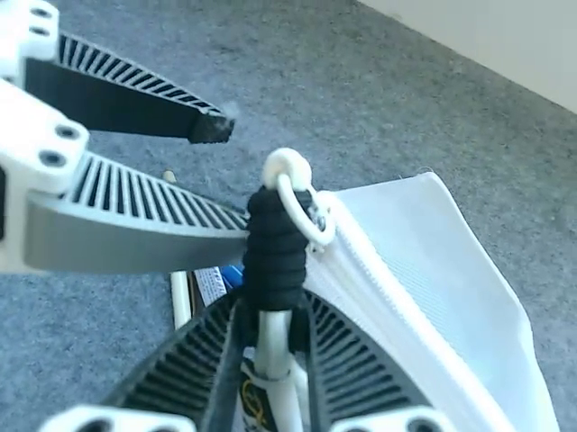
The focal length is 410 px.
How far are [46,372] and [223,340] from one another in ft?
0.658

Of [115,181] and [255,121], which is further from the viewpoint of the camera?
[255,121]

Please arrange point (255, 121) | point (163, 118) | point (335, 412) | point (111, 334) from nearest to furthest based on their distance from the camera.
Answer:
point (335, 412), point (163, 118), point (111, 334), point (255, 121)

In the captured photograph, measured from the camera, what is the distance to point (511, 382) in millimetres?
272

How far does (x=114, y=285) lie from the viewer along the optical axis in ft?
0.893

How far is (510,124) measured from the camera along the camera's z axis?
42.1 cm

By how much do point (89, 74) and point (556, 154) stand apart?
425 millimetres

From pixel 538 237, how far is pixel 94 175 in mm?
352

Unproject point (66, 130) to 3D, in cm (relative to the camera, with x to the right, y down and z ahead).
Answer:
(-5.8, -2.1, 10.2)

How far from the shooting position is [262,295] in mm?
113

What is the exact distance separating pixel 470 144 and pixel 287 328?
0.345m

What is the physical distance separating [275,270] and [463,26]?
458 mm

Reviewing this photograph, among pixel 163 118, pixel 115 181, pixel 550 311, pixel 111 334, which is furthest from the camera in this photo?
pixel 550 311

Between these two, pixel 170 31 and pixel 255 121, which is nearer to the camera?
pixel 255 121

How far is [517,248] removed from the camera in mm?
335

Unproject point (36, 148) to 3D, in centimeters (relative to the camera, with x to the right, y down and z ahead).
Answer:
(-5.9, -1.5, 9.1)

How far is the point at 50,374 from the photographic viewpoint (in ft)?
0.786

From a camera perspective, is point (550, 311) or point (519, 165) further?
point (519, 165)

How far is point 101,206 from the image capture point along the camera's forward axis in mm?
100

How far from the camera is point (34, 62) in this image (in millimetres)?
119

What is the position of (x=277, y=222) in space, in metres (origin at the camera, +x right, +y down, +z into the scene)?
(-0.006, 0.002, 0.110)

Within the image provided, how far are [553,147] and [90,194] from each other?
1.446ft

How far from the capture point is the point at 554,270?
0.329 metres
